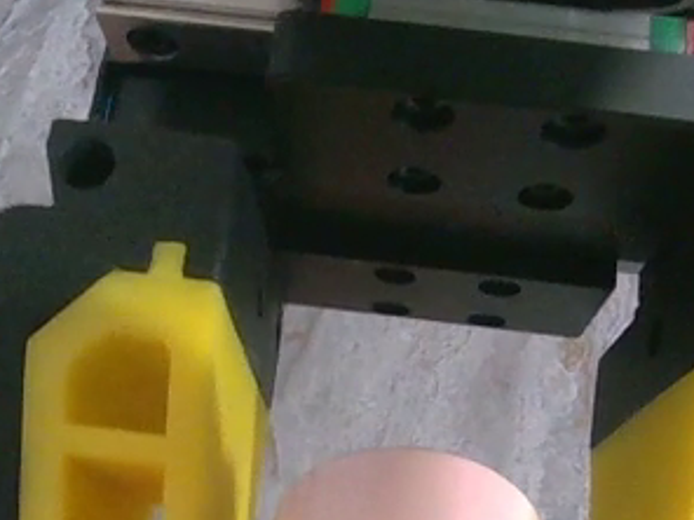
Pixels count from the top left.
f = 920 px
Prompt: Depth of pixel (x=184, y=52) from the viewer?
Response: 4.4in

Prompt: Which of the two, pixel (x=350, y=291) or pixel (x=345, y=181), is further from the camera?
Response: Pixel (x=350, y=291)

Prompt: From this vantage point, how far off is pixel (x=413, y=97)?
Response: 3.9in

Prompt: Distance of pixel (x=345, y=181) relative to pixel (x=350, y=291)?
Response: 1.2in

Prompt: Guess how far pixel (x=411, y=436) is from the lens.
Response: 13.0in

